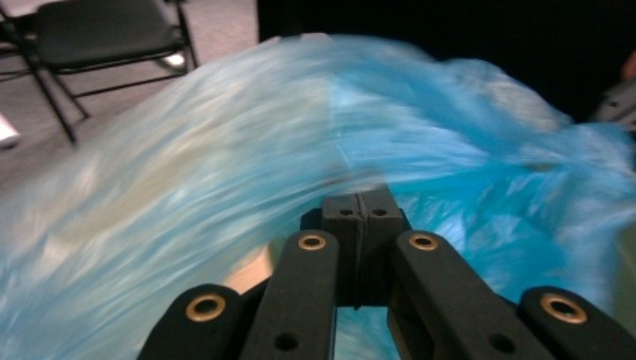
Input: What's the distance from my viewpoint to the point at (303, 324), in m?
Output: Roughly 0.051 metres
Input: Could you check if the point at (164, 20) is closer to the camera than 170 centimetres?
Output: Yes
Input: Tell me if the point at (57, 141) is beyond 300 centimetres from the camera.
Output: No
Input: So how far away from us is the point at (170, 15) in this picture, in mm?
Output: Roughly 1040 millimetres
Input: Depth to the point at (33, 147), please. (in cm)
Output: Roughly 120.4 centimetres
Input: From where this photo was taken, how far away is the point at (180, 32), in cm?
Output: Roughly 99.2 centimetres
